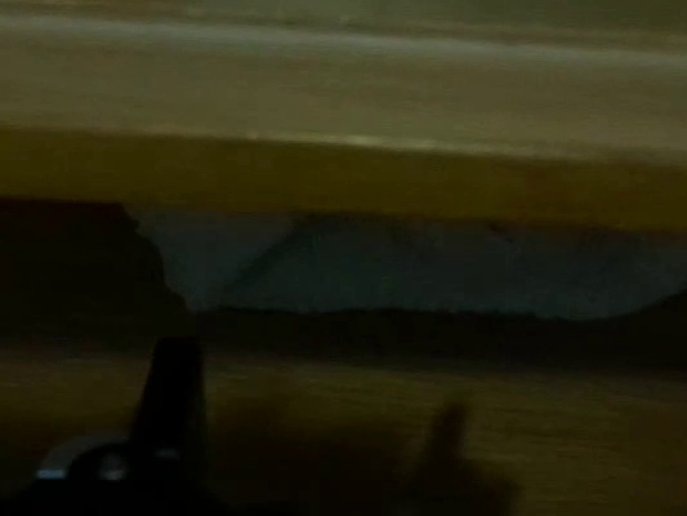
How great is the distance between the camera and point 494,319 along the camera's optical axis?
0.298 metres

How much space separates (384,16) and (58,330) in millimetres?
184

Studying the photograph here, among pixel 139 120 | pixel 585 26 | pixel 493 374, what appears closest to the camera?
pixel 139 120

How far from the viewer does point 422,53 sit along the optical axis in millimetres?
137

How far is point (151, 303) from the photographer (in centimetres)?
28.8

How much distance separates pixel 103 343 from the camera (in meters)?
0.294

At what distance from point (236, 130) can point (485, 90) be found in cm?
3.7

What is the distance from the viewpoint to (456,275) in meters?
0.277

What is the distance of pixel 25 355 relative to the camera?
29.4cm

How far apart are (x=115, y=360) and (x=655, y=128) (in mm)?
208

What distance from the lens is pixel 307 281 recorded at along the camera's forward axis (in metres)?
0.273

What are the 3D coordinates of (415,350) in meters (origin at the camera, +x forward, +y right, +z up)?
(0.302, 0.022, -0.029)

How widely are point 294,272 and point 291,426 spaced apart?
68 millimetres

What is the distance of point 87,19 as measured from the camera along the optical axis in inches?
5.32

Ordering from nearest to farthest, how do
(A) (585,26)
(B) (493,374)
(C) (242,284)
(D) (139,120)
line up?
(D) (139,120)
(A) (585,26)
(C) (242,284)
(B) (493,374)

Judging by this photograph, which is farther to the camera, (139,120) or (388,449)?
(388,449)

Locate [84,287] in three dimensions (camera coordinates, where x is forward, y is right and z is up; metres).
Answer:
(0.284, -0.079, -0.009)

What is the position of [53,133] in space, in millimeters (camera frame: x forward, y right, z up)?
(116, -36, 16)

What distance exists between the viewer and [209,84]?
0.413 ft

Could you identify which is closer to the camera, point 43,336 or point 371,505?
point 43,336

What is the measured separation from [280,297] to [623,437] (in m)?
0.129

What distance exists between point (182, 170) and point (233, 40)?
2.6cm

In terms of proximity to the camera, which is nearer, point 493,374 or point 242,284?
point 242,284
